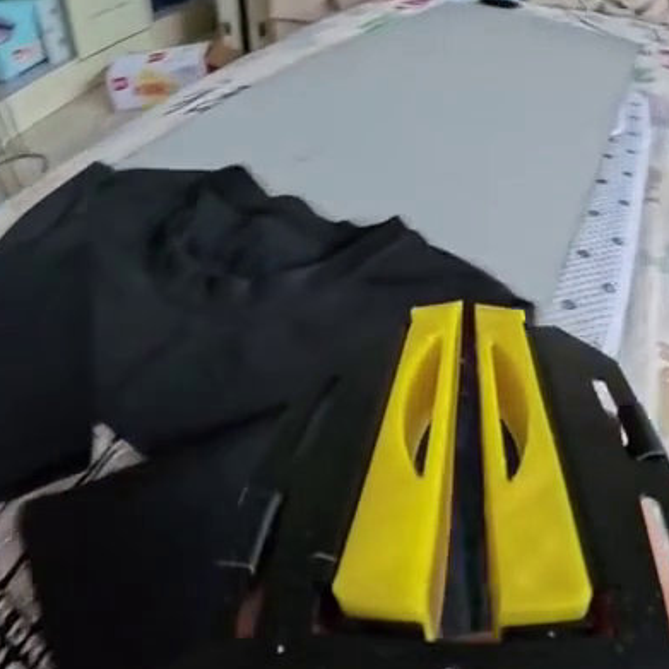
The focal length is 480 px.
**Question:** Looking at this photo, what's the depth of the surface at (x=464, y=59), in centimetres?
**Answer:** 76.4 cm

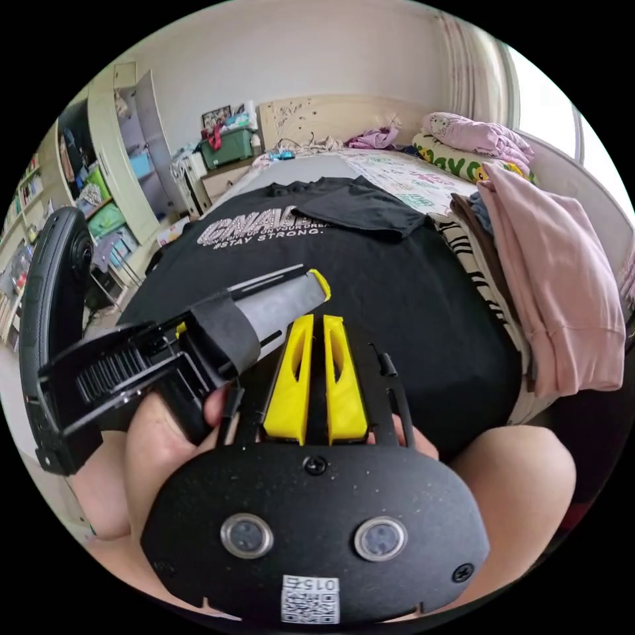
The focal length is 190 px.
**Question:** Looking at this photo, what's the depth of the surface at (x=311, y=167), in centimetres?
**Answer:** 78.7 cm

